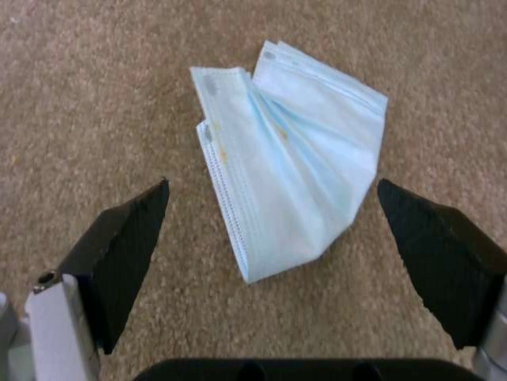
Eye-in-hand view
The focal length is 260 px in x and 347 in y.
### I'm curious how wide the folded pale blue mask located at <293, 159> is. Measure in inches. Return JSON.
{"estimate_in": 4.4}

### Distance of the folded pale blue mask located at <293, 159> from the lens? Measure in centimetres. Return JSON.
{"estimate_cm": 14.3}

